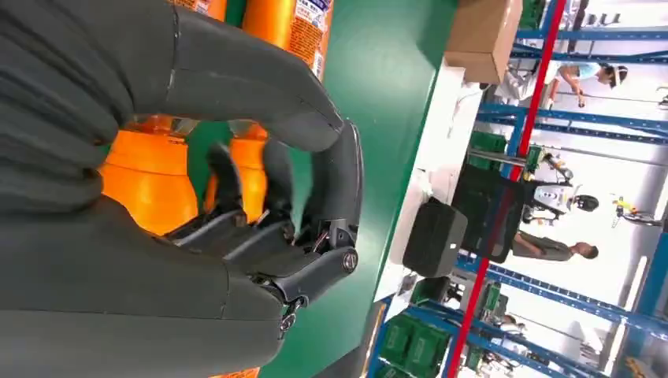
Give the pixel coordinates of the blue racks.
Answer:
(552, 117)

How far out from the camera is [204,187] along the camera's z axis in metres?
0.33

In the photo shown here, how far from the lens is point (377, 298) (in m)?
0.88

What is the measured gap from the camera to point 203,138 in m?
0.32

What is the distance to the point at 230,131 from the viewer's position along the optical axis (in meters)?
0.33

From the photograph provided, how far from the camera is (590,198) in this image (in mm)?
2918

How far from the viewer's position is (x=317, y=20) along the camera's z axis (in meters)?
0.31
